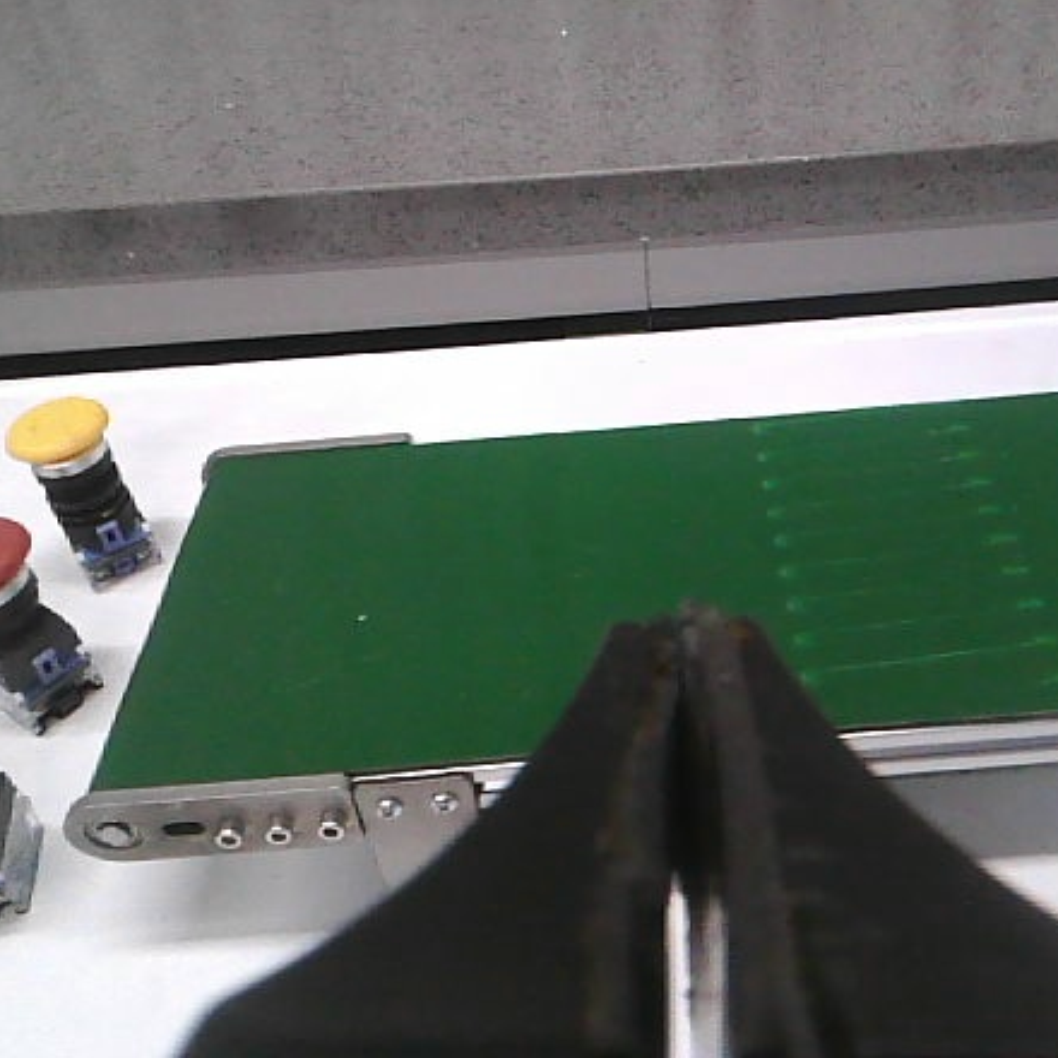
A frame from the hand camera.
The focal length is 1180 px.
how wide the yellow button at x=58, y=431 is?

3.5 cm.

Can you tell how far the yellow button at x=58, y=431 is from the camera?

46.1 cm.

